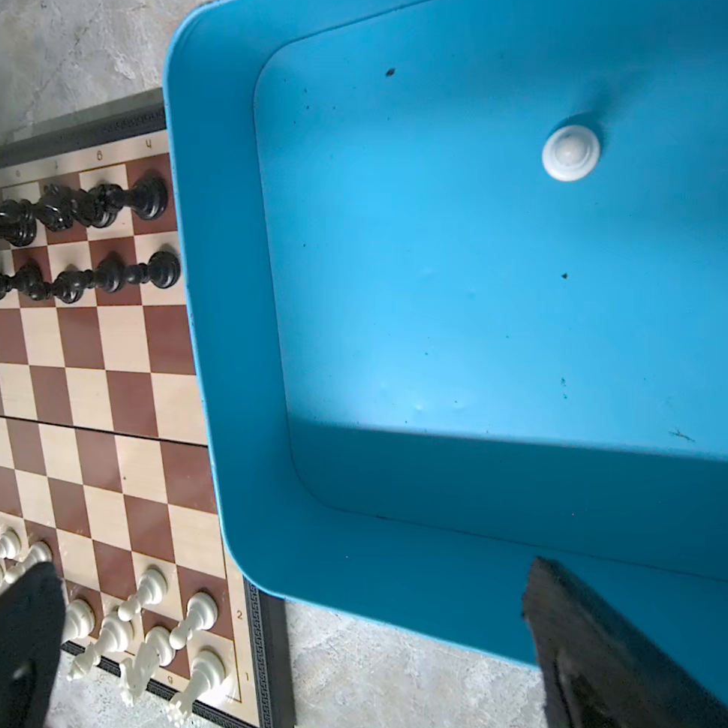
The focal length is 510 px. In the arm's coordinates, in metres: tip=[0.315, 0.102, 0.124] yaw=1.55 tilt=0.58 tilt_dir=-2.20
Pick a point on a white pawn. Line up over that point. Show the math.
White pawn: pixel (148, 596)
Going straight down, the gripper lands at: (429, 399)
Gap right in the picture: about -0.139 m
Gap up in the picture: about -0.119 m
Picture right, in the arm's axes = (cos(yaw), sin(yaw)) = (cos(1.55), sin(1.55)) = (0.021, 1.000)
Picture up, in the arm's axes = (-sin(yaw), cos(yaw)) = (-1.000, 0.021)
Move = gap right * picture right + gap up * picture up = -0.139 * (0.021, 1.000) + (-0.119) * (-1.000, 0.021) = (0.116, -0.141) m
Goal = tip + move = (0.315, 0.102) + (0.116, -0.141) = (0.431, -0.039) m
Distance to move = sqrt(0.116^2 + (-0.141)^2) = 0.183 m
Lined up before moving (within 0.02 m)? 0.183 >= 0.02, so no
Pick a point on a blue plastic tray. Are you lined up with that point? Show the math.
Blue plastic tray: pixel (509, 365)
Going straight down, the gripper lands at: (429, 399)
Gap right in the picture: about 0.027 m
Gap up in the picture: about 0.017 m
Picture right, in the arm's axes = (cos(yaw), sin(yaw)) = (cos(1.55), sin(1.55)) = (0.021, 1.000)
Picture up, in the arm's axes = (-sin(yaw), cos(yaw)) = (-1.000, 0.021)
Move = gap right * picture right + gap up * picture up = 0.027 * (0.021, 1.000) + 0.017 * (-1.000, 0.021) = (-0.016, 0.027) m
Goal = tip + move = (0.315, 0.102) + (-0.016, 0.027) = (0.299, 0.129) m
Distance to move = sqrt((-0.016)^2 + 0.027^2) = 0.031 m
Lined up (within 0.02 m)? 0.031 >= 0.02, so no
